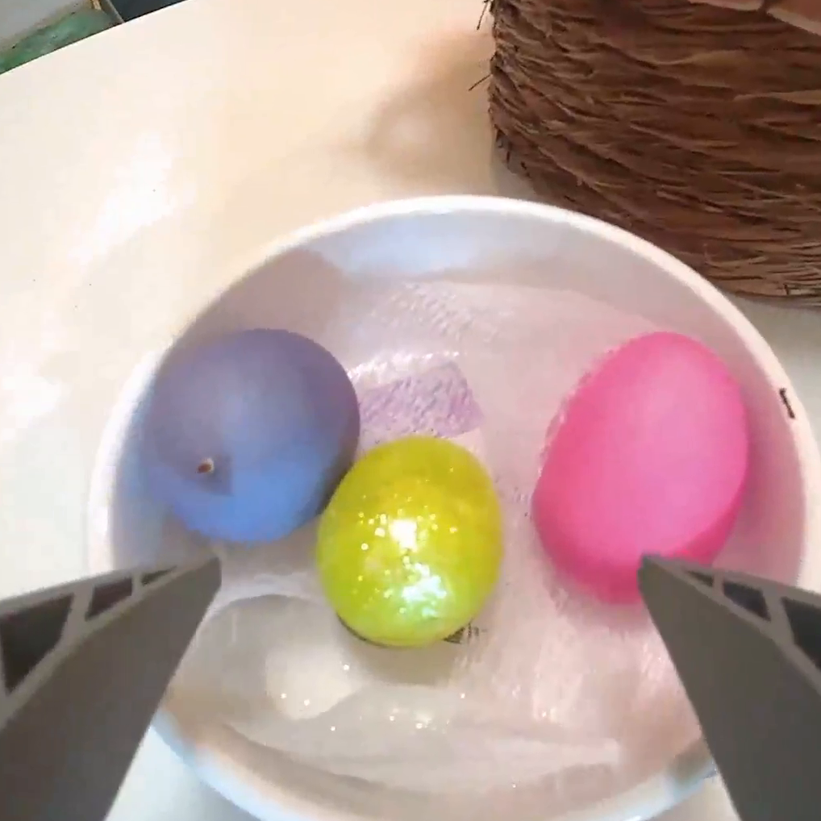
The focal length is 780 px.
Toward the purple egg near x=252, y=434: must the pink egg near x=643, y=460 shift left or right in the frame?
left
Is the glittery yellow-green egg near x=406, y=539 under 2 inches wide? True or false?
true
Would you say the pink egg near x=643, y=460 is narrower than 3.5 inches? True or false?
true
